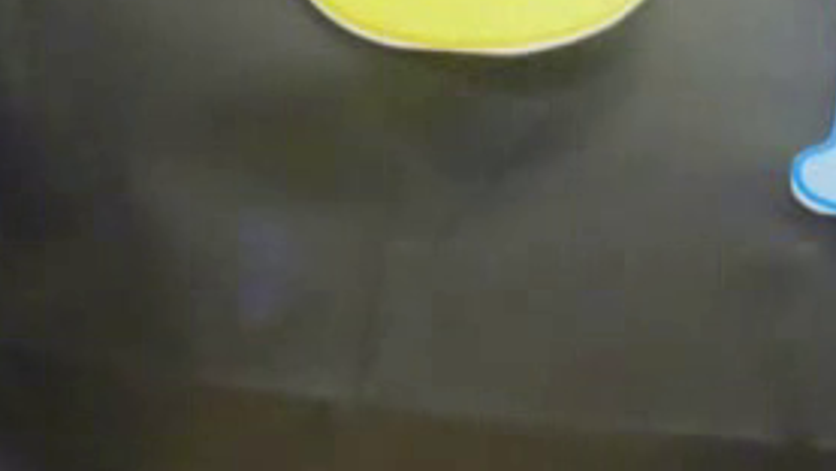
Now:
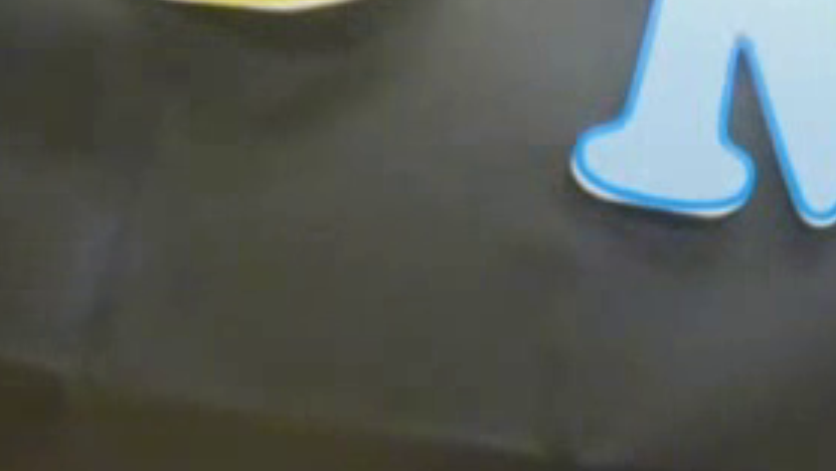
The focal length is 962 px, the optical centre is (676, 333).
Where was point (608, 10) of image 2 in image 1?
[806, 36]
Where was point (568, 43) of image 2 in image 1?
[773, 70]
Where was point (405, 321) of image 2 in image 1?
[655, 332]
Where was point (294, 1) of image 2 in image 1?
[521, 45]
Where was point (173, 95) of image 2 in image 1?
[411, 136]
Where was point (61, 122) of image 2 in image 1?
[303, 166]
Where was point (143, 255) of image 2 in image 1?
[402, 285]
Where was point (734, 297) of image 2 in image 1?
out of view
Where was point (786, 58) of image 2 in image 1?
out of view
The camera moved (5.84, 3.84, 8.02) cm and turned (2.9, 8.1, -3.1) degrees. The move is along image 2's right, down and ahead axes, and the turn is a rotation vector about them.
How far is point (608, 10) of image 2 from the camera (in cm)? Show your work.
Match in image 1: (806, 36)
Lens distortion: too large to triangulate
Estimated depth ≈ 63.7 cm
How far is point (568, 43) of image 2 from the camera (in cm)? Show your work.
Match in image 1: (773, 70)
Lens distortion: too large to triangulate
Estimated depth ≈ 62.9 cm
